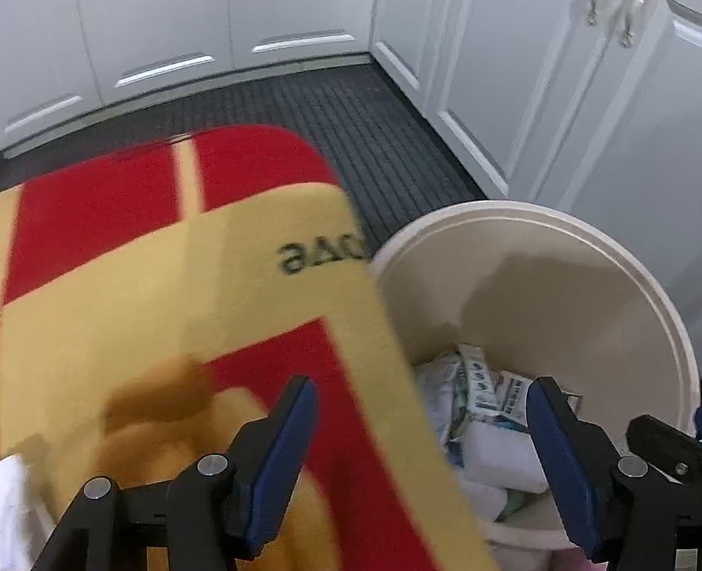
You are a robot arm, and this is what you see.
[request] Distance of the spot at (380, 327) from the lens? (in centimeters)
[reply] 18.4 cm
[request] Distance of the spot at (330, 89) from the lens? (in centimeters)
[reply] 122.3 cm
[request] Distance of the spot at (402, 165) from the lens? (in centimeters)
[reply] 101.3 cm
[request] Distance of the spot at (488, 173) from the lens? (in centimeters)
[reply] 84.4 cm
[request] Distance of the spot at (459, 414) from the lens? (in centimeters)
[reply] 38.2 cm
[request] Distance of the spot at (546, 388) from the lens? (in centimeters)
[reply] 9.9 cm
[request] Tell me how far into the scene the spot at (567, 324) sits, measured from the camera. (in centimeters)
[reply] 37.2 cm
